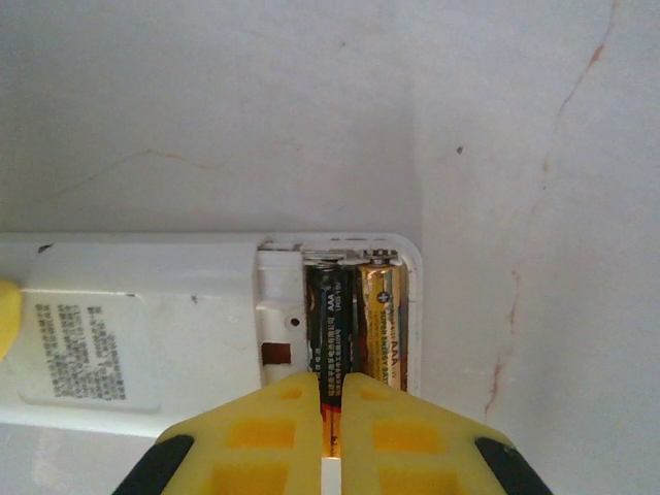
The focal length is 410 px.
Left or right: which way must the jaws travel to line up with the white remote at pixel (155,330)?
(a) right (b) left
b
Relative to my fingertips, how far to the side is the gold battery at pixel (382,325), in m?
right: 0.010 m
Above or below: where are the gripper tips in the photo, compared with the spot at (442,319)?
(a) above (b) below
b
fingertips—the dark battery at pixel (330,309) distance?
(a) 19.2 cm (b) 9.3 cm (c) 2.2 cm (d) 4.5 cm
c
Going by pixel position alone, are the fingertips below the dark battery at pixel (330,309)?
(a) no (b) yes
b
